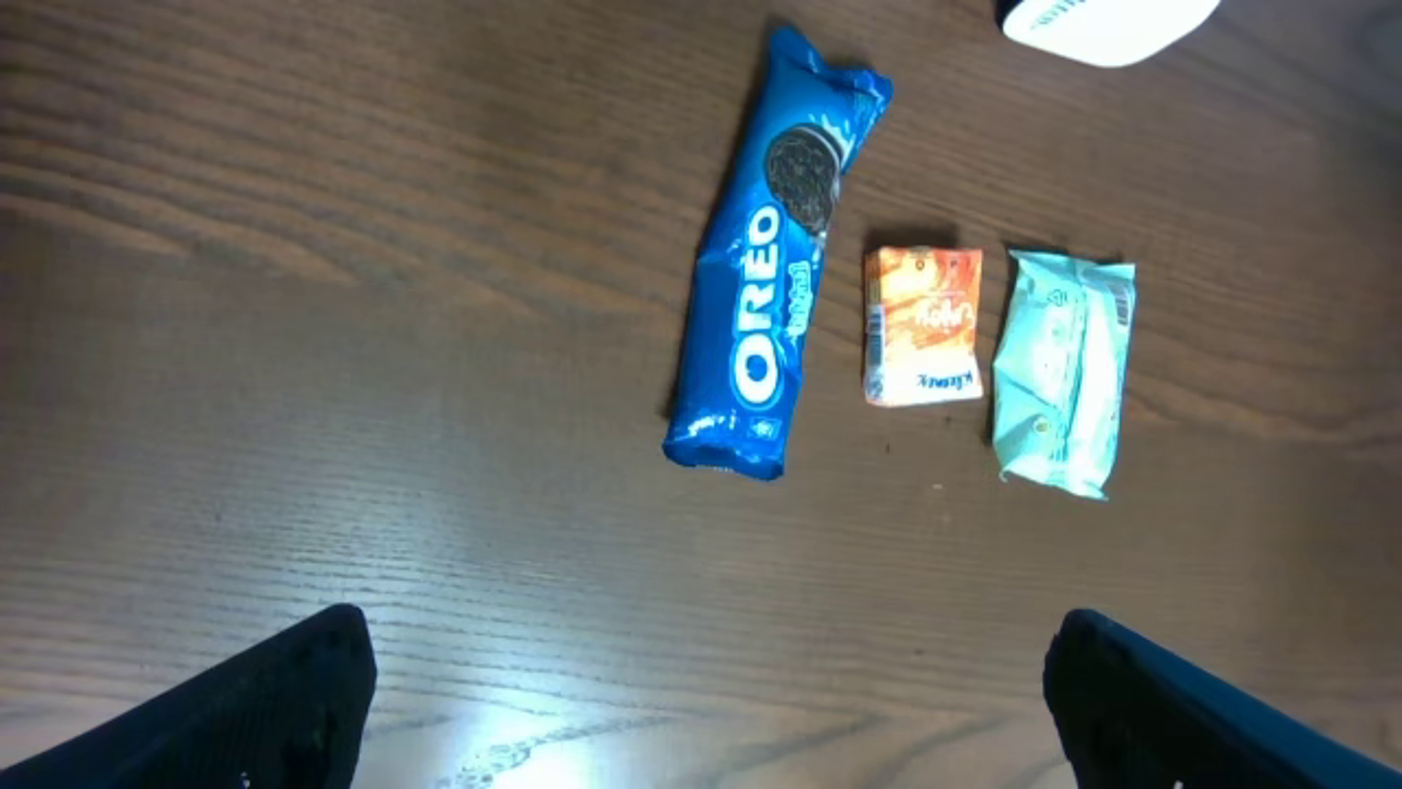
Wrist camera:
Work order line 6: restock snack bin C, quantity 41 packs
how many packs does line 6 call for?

41 packs

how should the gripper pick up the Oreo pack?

Close gently across its narrow width so the cookies inside don't get crushed.

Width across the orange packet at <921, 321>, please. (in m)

Around 0.052 metres

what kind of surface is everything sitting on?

A brown wooden surface with visible grain.

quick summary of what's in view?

A blue Oreo pack, a small orange and white packet and a mint-green packet lie on a wooden surface, with two dark gripper fingers at the bottom and part of a white object at the top edge.

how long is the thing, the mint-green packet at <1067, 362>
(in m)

Around 0.119 metres

